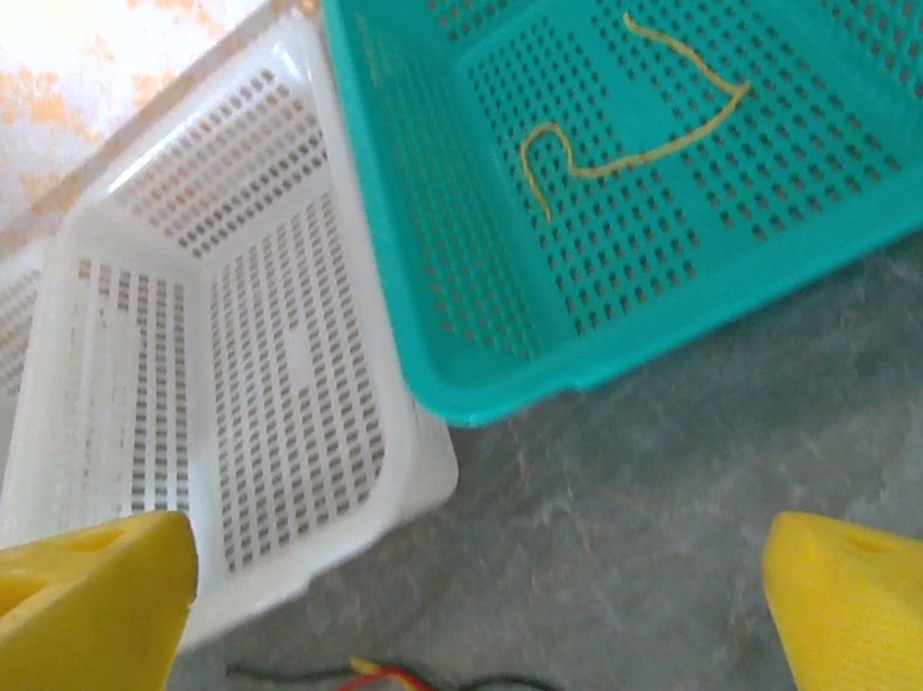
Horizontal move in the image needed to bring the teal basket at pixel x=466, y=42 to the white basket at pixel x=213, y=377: left.
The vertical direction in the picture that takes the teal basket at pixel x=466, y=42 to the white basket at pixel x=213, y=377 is down.
